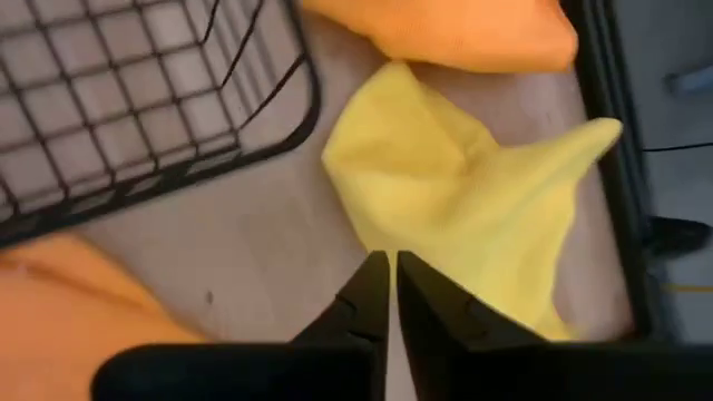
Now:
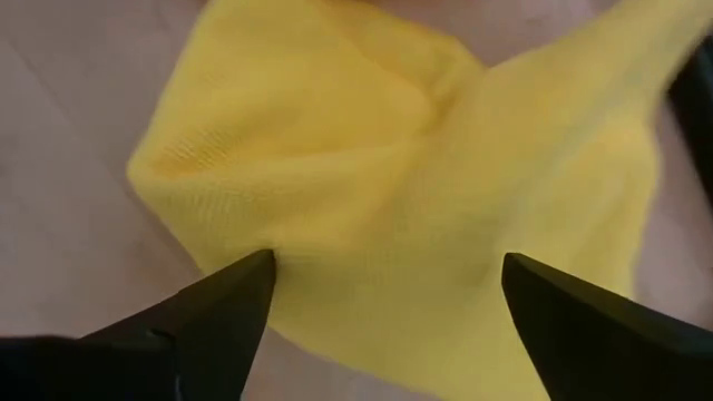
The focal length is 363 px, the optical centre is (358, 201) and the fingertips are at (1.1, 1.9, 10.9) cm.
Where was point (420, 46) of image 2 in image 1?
[465, 125]
